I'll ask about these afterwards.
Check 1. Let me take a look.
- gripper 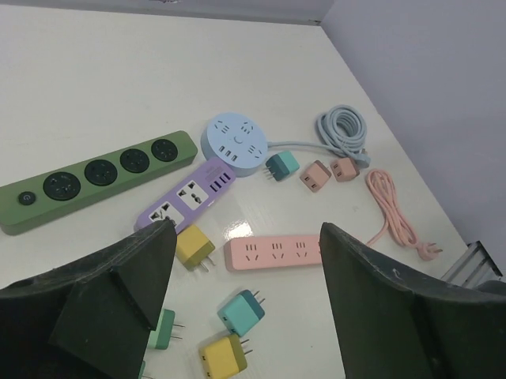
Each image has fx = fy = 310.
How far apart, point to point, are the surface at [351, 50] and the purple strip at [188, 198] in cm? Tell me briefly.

Close to 71 centimeters.

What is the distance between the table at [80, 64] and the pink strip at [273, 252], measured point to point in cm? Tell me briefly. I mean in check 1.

About 40 centimeters, straight-line.

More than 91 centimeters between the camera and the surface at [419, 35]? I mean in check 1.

No.

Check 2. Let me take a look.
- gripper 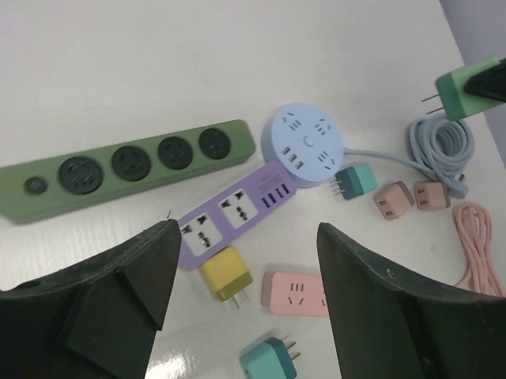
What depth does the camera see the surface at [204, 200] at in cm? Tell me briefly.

Somewhere near 35 centimeters.

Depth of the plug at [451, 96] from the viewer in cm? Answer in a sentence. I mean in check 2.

The depth is 26 centimeters.

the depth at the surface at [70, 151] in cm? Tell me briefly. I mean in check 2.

Estimated at 31 centimeters.

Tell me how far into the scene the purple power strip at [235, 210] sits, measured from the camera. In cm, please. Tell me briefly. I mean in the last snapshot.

Looks like 33 centimeters.

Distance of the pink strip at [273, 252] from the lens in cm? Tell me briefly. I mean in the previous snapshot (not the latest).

Approximately 44 centimeters.

